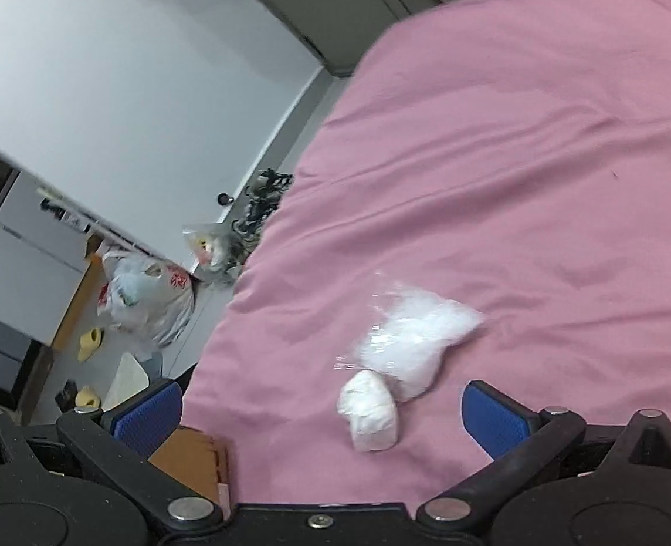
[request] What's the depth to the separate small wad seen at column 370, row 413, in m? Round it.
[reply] About 0.25 m.
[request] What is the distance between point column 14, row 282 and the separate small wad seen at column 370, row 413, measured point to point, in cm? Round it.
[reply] roughly 236 cm
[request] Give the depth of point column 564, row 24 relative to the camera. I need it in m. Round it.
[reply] Point column 564, row 24 sits about 0.31 m away.
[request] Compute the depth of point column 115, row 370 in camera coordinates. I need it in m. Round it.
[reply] Roughly 1.54 m.
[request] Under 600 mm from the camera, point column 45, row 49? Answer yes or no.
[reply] No
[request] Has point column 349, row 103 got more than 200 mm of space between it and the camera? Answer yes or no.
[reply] Yes
